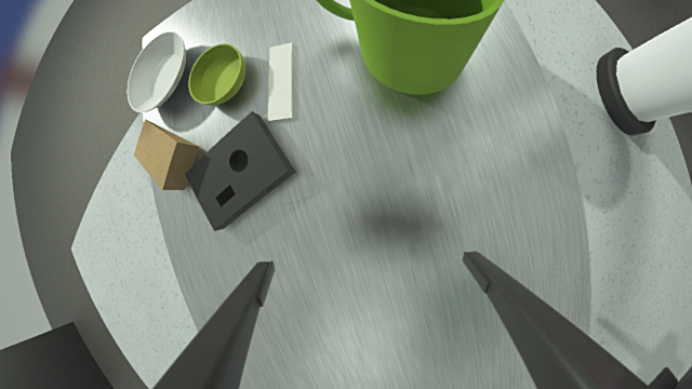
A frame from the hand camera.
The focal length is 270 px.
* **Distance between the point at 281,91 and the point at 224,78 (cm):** 6.2
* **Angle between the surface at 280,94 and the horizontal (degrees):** 0
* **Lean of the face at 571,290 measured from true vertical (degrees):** 90
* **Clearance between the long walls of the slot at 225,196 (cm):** 1.0
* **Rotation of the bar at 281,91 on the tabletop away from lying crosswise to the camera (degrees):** 87
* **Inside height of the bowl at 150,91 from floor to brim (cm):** 1.9
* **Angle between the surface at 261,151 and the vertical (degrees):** 90
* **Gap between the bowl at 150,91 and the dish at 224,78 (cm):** 1.2
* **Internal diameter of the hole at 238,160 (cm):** 1.8
